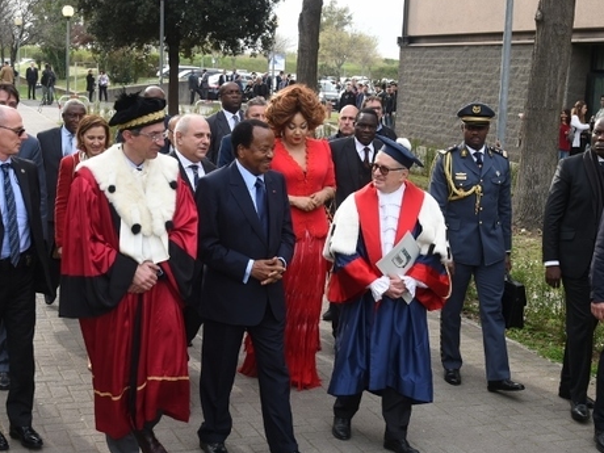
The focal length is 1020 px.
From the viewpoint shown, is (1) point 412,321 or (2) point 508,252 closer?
(1) point 412,321

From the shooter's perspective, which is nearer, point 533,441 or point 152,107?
point 152,107

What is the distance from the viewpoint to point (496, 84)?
85.5ft

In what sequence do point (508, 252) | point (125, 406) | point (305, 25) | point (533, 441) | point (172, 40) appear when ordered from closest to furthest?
1. point (125, 406)
2. point (533, 441)
3. point (508, 252)
4. point (305, 25)
5. point (172, 40)

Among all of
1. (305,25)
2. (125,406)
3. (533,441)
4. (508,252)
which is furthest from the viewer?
(305,25)

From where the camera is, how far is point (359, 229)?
6.19 m

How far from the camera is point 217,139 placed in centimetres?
1012

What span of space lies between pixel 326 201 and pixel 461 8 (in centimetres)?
2129

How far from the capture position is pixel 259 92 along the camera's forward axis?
45024 millimetres

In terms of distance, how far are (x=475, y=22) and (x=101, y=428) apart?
23.4m

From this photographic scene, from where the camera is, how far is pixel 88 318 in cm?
538

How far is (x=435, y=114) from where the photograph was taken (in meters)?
29.6

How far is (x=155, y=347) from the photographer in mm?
5400

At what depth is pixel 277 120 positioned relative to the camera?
292 inches

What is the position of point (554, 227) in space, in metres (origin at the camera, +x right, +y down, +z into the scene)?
(1.75, 0.01, 7.06)

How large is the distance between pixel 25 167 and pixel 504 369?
3.70 metres

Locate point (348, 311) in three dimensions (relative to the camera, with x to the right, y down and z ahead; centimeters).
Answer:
(29, 53, 632)

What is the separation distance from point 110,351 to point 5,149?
1.44 metres

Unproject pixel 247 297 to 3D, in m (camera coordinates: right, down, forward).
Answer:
(-0.31, 0.41, 5.88)

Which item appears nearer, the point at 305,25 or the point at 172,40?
the point at 305,25

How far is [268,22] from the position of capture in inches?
1305

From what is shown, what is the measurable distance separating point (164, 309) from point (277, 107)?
7.92 ft

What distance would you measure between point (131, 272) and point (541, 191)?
1037cm
